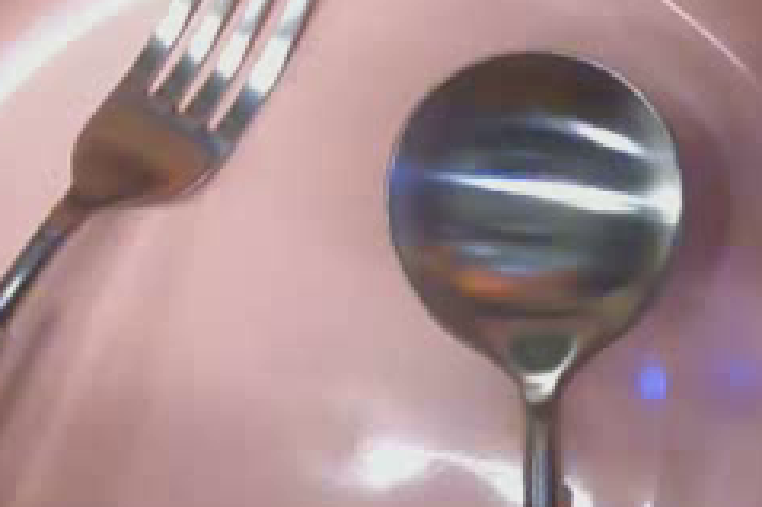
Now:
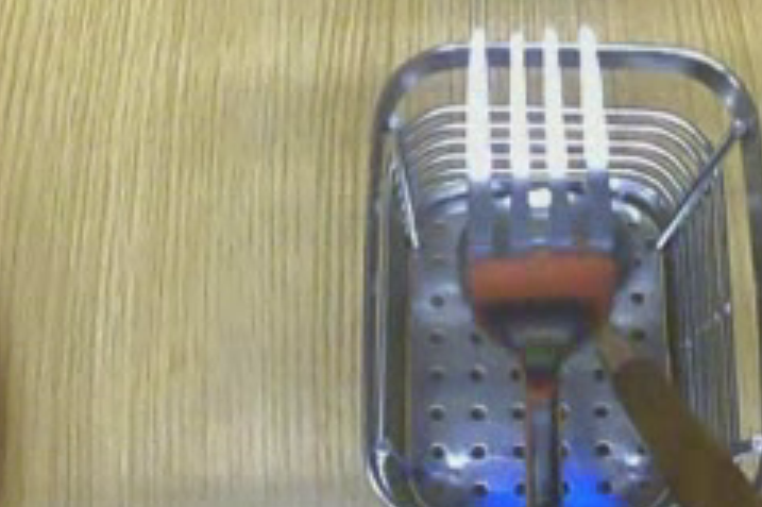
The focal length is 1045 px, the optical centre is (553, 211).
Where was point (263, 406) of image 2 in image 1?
out of view
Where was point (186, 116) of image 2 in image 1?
out of view
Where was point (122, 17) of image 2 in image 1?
out of view
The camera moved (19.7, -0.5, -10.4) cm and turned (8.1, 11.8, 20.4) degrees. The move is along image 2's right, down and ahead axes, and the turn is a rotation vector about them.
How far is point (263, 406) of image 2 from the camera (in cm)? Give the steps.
In image 1: out of view, so can't triangulate
Depth by eye ≈ 27.0 cm
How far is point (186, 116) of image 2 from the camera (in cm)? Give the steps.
In image 1: out of view, so can't triangulate
Depth by eye ≈ 30.1 cm
